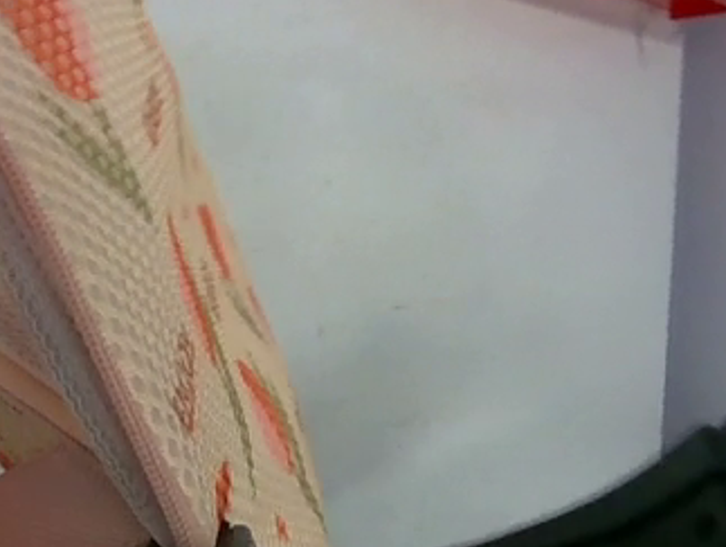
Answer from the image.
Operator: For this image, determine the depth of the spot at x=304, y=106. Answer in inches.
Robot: In camera coordinates, the spot at x=304, y=106 has a depth of 14.4 in.
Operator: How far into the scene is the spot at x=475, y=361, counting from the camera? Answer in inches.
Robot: The spot at x=475, y=361 has a depth from the camera of 19.3 in.
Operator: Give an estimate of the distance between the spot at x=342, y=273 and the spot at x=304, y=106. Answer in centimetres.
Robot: The spot at x=342, y=273 and the spot at x=304, y=106 sit about 7.3 cm from each other.
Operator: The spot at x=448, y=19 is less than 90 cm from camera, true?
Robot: yes
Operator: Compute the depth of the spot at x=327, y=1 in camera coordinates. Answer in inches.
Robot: Seen from the camera, the spot at x=327, y=1 lies at a depth of 14.7 in.
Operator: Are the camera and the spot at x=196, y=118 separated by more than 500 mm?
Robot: no
